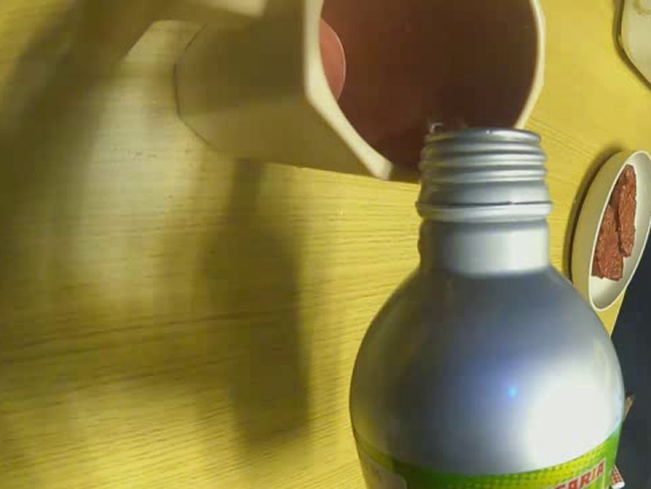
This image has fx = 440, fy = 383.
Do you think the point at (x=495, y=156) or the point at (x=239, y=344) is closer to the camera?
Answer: the point at (x=495, y=156)
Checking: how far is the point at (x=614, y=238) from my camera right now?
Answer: 0.427 m
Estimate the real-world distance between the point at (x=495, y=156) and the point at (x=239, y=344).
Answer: 0.197 m
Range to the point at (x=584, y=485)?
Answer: 0.065 m
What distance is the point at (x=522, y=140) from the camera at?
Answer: 0.081 m
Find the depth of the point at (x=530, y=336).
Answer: 0.071 m
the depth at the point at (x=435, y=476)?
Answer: 0.070 m
